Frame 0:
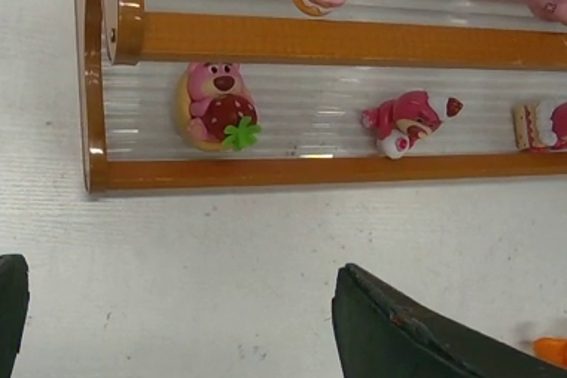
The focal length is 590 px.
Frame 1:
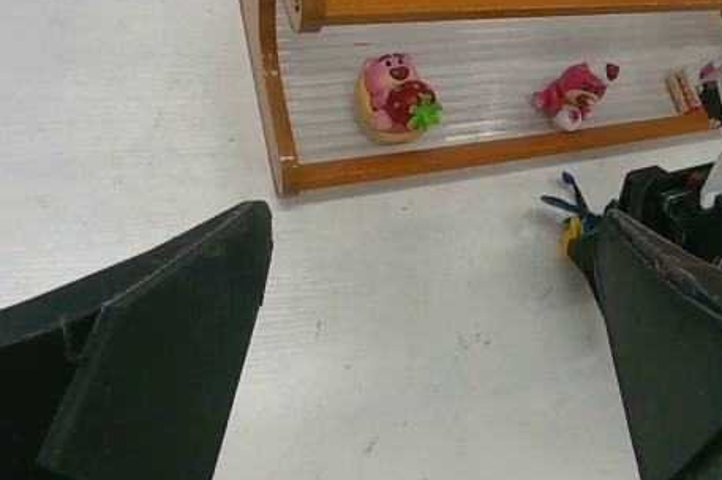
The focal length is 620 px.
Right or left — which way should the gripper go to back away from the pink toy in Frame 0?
Left.
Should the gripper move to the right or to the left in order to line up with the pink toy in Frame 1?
Right.
